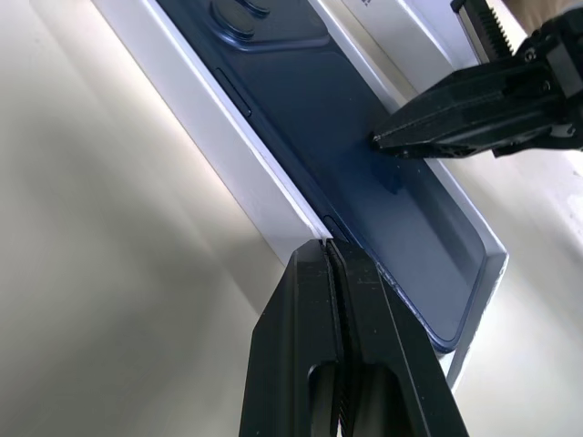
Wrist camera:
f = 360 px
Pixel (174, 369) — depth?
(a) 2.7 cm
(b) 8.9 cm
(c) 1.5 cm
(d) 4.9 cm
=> (b) 8.9 cm
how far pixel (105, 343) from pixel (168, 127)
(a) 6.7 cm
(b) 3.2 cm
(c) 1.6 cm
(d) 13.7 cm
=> (a) 6.7 cm
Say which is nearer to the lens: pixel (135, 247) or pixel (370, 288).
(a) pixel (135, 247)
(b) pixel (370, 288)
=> (b) pixel (370, 288)
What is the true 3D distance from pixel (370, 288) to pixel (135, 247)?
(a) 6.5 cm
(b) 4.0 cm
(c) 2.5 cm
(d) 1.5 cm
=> (a) 6.5 cm
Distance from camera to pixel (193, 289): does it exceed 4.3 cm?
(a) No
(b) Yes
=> (b) Yes
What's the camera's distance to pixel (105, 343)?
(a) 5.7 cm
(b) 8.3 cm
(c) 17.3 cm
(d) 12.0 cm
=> (b) 8.3 cm
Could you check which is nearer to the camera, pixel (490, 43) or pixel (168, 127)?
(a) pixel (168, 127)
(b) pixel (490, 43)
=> (a) pixel (168, 127)
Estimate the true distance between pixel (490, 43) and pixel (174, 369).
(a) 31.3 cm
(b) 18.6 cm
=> (b) 18.6 cm
